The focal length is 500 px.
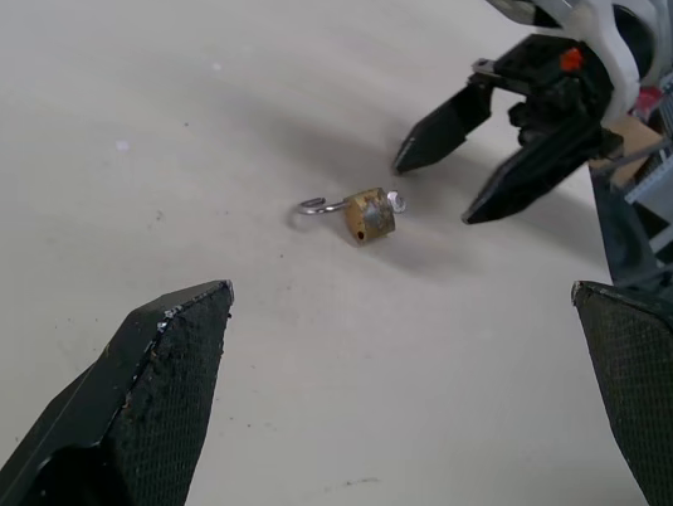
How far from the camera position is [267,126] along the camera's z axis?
0.257 meters

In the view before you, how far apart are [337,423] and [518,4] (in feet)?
0.645

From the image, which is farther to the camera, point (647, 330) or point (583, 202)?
point (583, 202)

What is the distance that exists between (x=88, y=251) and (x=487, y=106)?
0.227m

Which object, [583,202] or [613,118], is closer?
[613,118]

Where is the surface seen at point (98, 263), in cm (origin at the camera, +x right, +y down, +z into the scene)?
(-8.0, 0.4, 17.0)

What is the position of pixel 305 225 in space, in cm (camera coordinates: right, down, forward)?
(-1.4, -1.2, 22.5)

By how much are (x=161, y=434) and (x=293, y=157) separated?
0.196 meters

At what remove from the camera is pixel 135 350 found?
7.0 centimetres

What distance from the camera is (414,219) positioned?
0.859 ft

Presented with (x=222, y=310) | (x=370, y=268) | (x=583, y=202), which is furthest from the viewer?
(x=583, y=202)

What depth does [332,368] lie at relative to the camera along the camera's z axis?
0.185 metres

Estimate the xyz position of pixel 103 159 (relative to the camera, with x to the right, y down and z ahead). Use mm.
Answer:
(-91, -37, 200)

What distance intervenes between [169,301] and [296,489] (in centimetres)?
9.4

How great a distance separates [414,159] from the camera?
0.920ft

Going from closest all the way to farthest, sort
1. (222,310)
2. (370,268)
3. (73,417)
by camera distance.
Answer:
(73,417) → (222,310) → (370,268)

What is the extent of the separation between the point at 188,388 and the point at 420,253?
0.181 m

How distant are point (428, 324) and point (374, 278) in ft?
0.103

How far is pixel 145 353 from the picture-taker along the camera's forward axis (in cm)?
6.9

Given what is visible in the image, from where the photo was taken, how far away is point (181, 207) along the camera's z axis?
20.2 cm

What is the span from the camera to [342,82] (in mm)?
321

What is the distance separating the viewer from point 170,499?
0.072m

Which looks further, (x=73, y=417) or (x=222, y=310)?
(x=222, y=310)
